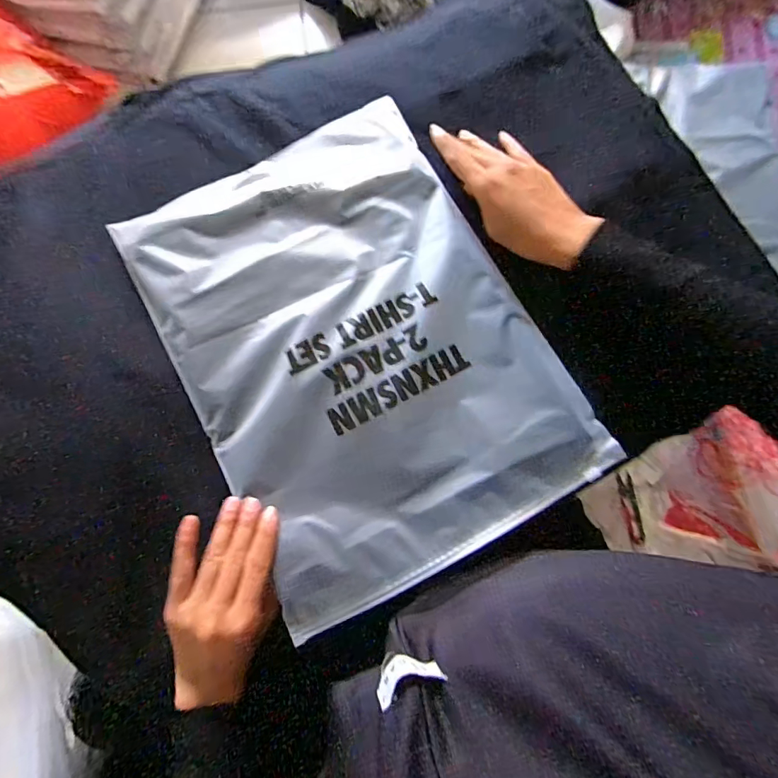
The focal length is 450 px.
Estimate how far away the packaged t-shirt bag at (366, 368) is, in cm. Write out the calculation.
Edges: (280, 150), (470, 555)
Actual span ≈ 38.2 cm
Span in pixels = sqrt((470 - 280)^2 + (555 - 150)^2) = 447 px
Distance from the camera = focal length * actual span / span in pixels = 450 * 38.2 / 447 = 38.5 cm
